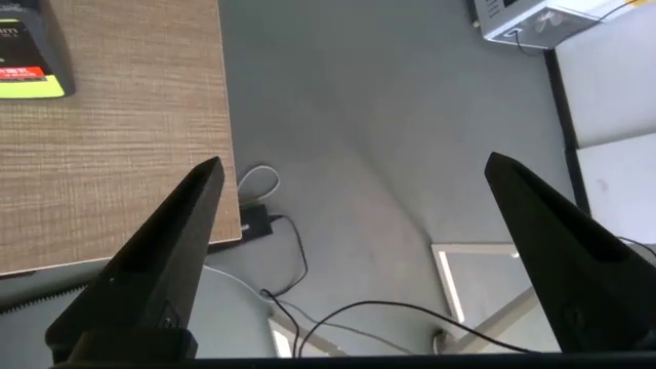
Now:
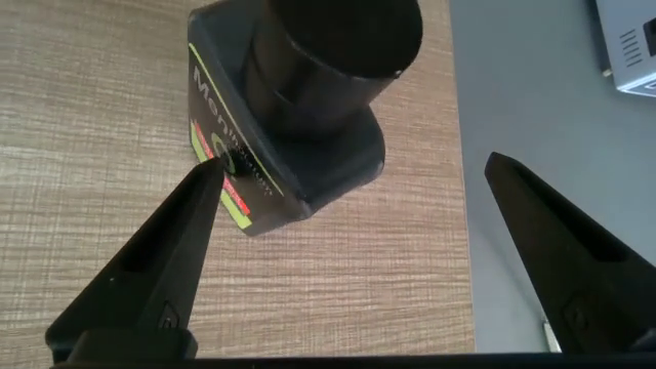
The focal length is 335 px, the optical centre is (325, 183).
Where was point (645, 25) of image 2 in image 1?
out of view
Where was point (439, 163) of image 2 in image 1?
[198, 57]
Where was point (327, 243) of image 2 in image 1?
[83, 118]
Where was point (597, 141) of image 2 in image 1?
[470, 85]
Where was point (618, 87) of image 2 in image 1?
[484, 36]
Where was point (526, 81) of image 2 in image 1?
[406, 32]
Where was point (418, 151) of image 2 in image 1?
[177, 47]
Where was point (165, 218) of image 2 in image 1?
on the gripper
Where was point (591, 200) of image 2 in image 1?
[467, 136]
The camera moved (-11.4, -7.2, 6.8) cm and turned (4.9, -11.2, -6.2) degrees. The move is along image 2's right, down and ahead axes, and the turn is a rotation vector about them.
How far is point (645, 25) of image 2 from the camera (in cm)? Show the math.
Match in image 1: out of view, so can't triangulate
Depth ≈ 135.2 cm
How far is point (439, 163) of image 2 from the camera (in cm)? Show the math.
Match in image 1: (198, 57)
Lens distortion: small
Without the rotation = (198, 57) rotated by (-4.9, 11.2, 6.2) degrees = (282, 85)
Shift in x = 282 − 439 = -157 px
Pixels from centre = 282 − 325 = -43 px
Depth = (focal length × move right − pixels from centre × move ahead) ÷ shift = (335 × (-11.4) − (-43) × 6.8) ÷ (-157) = (-3819 − (-292.4)) ÷ (-157) = -3526.6 ÷ (-157) = 22.5 cm
